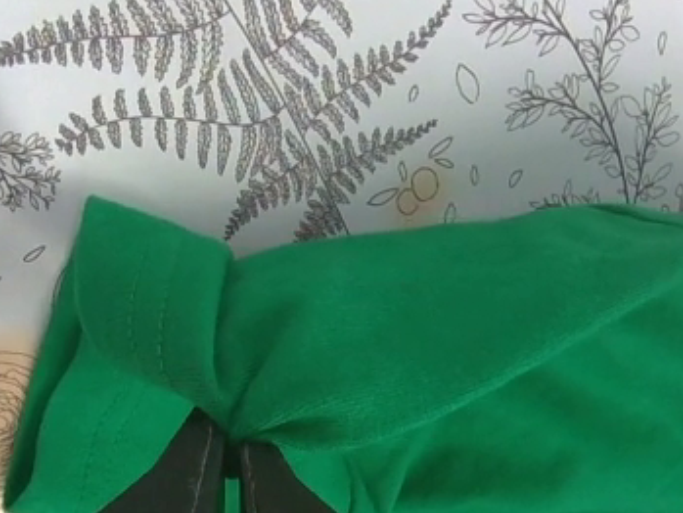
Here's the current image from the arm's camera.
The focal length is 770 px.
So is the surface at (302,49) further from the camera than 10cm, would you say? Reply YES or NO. YES
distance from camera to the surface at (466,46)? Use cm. around 20.3cm
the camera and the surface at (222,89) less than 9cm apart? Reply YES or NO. NO
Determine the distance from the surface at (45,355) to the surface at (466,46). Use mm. around 129mm
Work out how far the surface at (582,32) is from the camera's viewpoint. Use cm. around 21.6cm
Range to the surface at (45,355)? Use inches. around 6.9in
